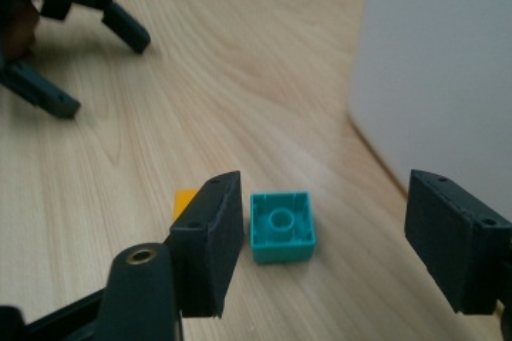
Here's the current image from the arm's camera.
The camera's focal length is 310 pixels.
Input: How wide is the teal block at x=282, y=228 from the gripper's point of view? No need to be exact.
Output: The teal block at x=282, y=228 has a width of 3 centimetres.
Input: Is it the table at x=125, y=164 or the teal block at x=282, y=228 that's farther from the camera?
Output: In this photo, of the table at x=125, y=164 and the teal block at x=282, y=228, the more distant one is the table.
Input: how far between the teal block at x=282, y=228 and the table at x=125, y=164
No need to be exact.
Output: From the teal block at x=282, y=228 to the table at x=125, y=164 it is 12 centimetres.
